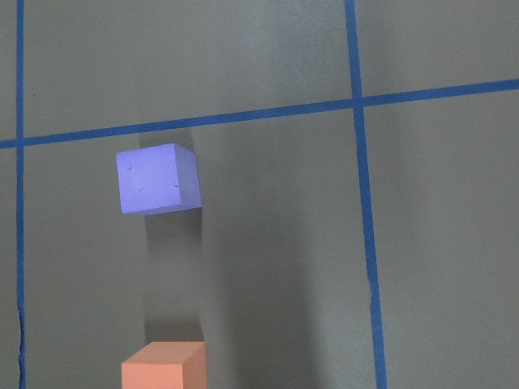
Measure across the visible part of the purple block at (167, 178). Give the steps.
Real size ≈ 8.0 cm
Opposite edges: (119, 185), (197, 174)
Size in pixels = √((197 - 119)² + (185 - 174)²) = 79 px
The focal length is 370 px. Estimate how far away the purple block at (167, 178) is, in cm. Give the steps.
Depth = focal length · real size / size in pixels = 370 · 8.0 / 79 = 37.5 cm
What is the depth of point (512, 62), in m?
0.367
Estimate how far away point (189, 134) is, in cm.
41.9
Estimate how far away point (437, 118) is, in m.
0.376
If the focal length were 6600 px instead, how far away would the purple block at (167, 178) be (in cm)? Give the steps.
Depth = focal length · real size / size in pixels = 6600 · 8.0 / 79 = 668.4 cm
